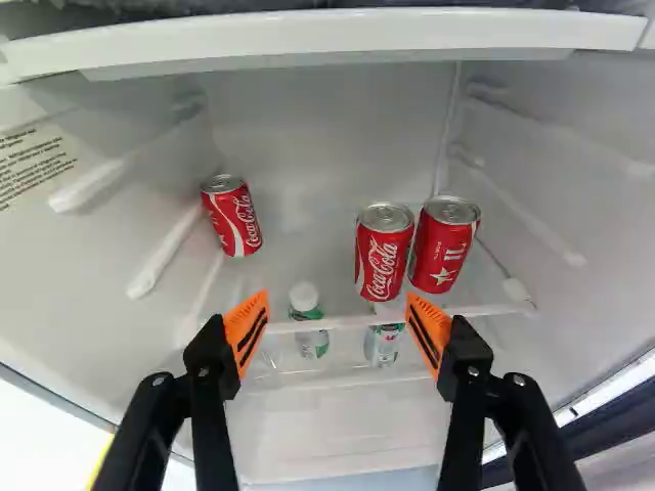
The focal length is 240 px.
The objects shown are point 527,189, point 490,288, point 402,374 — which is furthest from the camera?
point 402,374

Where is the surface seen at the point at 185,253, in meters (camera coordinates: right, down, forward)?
(-0.173, -0.003, 0.278)

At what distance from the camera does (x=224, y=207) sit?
0.972ft

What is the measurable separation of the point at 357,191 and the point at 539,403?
1.322 ft

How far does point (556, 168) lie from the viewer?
23.3 cm

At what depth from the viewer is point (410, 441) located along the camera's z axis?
0.492 m

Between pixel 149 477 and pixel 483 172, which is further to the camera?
pixel 483 172

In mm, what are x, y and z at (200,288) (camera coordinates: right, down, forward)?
(-169, 41, 302)

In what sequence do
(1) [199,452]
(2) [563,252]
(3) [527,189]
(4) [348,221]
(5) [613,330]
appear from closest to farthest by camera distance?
(1) [199,452] < (5) [613,330] < (2) [563,252] < (3) [527,189] < (4) [348,221]

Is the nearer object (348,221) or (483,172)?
(483,172)

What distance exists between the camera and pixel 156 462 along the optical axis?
9.3 centimetres

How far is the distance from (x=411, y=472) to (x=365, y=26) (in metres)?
0.655

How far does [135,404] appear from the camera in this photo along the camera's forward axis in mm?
101

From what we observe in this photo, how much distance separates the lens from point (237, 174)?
41.7 centimetres

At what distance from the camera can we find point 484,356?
11.4 cm

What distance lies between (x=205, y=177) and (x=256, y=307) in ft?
0.833

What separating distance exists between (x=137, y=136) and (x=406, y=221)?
0.258 m

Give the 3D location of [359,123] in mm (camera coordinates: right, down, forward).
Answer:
(36, -211, 388)

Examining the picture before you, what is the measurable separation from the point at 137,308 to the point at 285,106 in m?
0.326

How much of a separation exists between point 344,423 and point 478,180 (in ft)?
1.730

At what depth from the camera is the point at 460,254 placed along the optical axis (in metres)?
0.255

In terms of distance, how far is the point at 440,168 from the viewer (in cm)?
43.6

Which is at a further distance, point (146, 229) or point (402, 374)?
point (402, 374)
